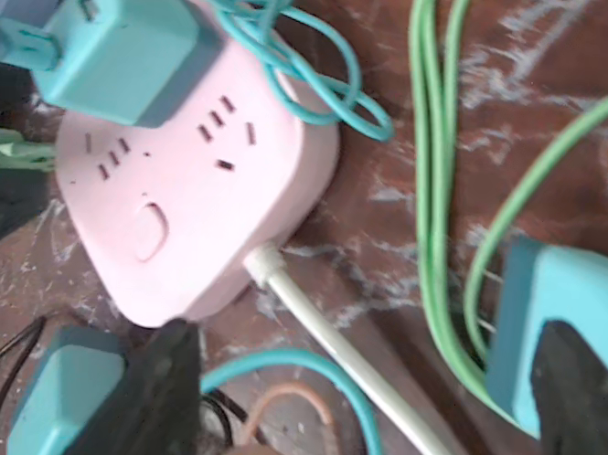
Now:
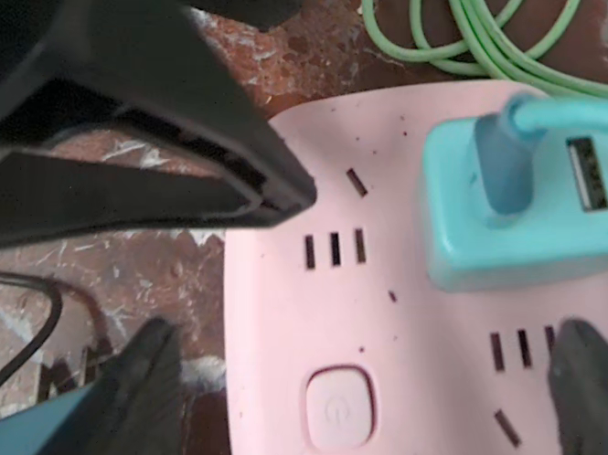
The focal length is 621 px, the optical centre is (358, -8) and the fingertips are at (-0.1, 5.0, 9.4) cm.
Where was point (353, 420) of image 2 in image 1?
[153, 230]
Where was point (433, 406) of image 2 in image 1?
[190, 185]
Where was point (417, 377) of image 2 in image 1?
[176, 180]
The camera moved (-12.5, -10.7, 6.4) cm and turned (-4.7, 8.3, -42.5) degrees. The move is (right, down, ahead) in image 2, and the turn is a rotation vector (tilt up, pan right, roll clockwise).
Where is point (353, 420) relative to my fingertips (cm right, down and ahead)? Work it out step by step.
In image 1: (153, 230)
Lens distortion: small
Without the rotation = (153, 230) rotated by (4.7, -8.3, 42.5) degrees = (-39, -50)
Shift in y = -50 − 420 = -470 px
Pixels from centre = -50 − (-8) = -42 px
Depth = (focal length × move down − pixels from centre × move ahead) / shift = (621 × (-10.7) − (-42) × 6.4) / (-470) = (-6644.7 − (-268.8)) / (-470) = -6375.9 / (-470) = 13.6 cm
Right of the camera ≈ -0.1 cm
Down from the camera ≈ 8.8 cm
From the fingertips = (right, down, depth) − fingertips = (-0.1, 8.8, 13.6) − (-0.1, 5.0, 9.4) = (0.0, 3.8, 4.2) cm
Between the fingers? no
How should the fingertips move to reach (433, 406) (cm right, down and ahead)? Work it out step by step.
In image 1: (190, 185)
Lens distortion: small
Without the rotation = (190, 185) rotated by (4.7, -8.3, 42.5) degrees = (25, -59)
Shift in y = -59 − 406 = -465 px
Pixels from centre = -59 − (-8) = -51 px
Depth = (focal length × move down − pixels from centre × move ahead) / shift = (621 × (-10.7) − (-51) × 6.4) / (-465) = (-6644.7 − (-326.4)) / (-465) = -6318.3 / (-465) = 13.6 cm
Right of the camera ≈ 1.7 cm
Down from the camera ≈ 8.5 cm
From the fingertips = (right, down, depth) − fingertips = (1.7, 8.5, 13.6) − (-0.1, 5.0, 9.4) = (1.8, 3.5, 4.2) cm
Between the fingers? no
